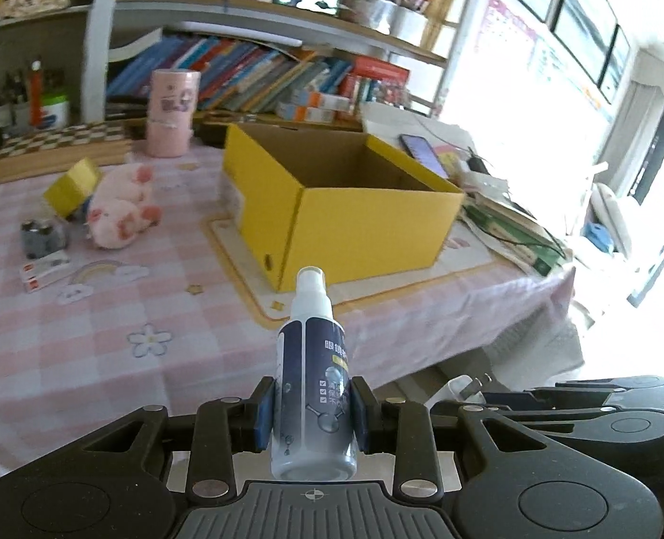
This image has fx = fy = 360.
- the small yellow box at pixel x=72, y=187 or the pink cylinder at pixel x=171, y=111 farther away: The pink cylinder.
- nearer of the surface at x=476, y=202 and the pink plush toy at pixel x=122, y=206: The pink plush toy at pixel x=122, y=206.
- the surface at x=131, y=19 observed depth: 64.1 cm.
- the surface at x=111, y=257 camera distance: 33.6 cm.
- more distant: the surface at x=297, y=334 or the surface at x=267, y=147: The surface at x=267, y=147.
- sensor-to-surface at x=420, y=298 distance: 42.6 cm.
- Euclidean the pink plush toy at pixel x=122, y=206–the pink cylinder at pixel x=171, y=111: 30.0 cm.
